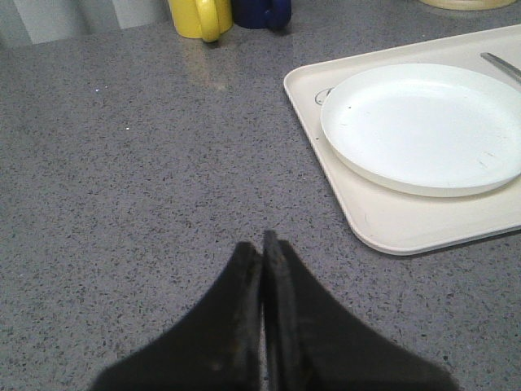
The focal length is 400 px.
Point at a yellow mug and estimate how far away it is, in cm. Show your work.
Pixel: (203, 19)
Edges: (173, 21), (232, 21)
Apparent span = 232 - 173 = 59 px
Real span: about 8.4 cm
Distance = focal length * real span / apparent span = 400 * 8.4 / 59 = 56.9 cm
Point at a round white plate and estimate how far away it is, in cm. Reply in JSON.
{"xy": [424, 129], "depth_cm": 36.9}
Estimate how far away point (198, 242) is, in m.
0.304
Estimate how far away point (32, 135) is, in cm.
43.3
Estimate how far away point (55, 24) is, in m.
0.616
